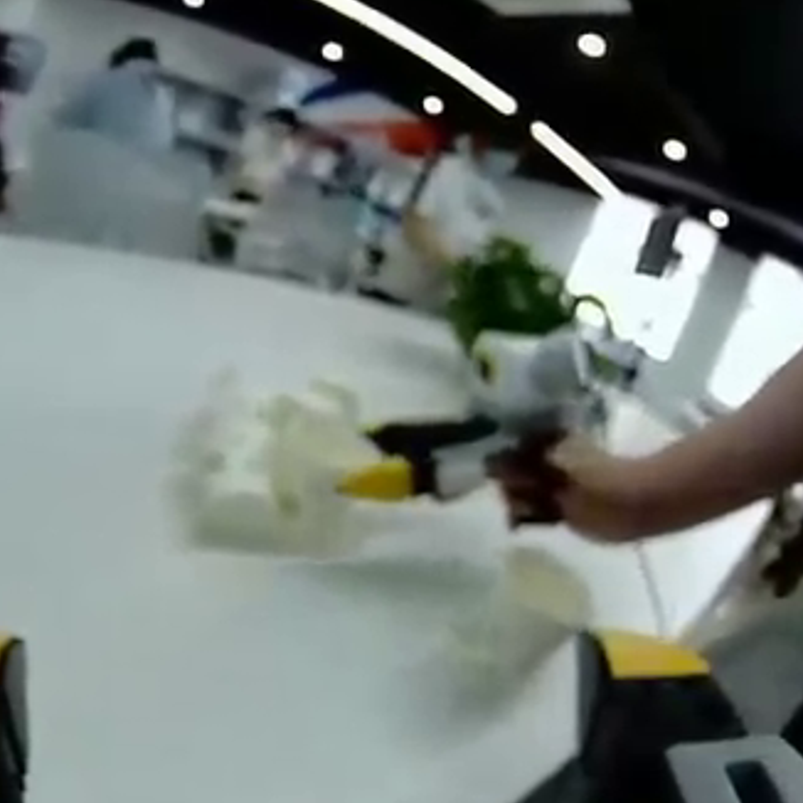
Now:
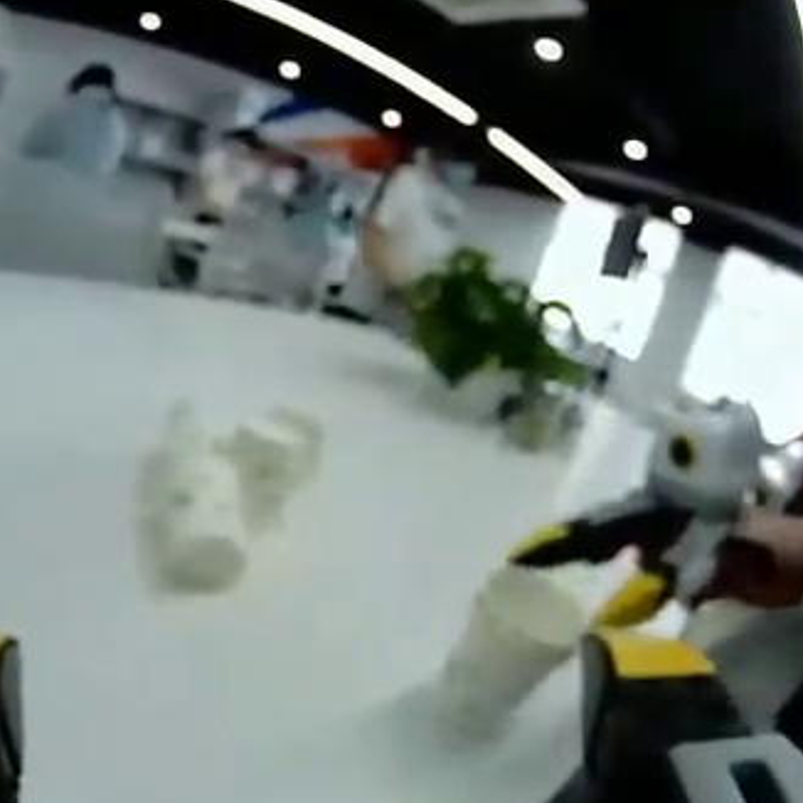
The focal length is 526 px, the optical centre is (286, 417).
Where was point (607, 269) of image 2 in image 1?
[641, 268]
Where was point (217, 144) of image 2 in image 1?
[257, 123]
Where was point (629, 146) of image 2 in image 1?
[668, 146]
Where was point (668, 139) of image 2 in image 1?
[708, 142]
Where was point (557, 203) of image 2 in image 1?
[595, 198]
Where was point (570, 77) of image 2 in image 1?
[611, 74]
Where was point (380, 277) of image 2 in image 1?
[418, 262]
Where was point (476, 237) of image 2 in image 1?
[513, 228]
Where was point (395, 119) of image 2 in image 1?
[436, 106]
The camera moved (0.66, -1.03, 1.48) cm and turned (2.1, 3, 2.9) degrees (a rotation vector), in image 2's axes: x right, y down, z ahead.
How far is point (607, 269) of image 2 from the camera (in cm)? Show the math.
Match in image 1: (641, 268)
Lens distortion: too large to triangulate
Depth by eye ≈ 210.6 cm
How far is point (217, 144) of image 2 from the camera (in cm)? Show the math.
Match in image 1: (257, 123)
Lens distortion: too large to triangulate
Depth by eye ≈ 492.1 cm
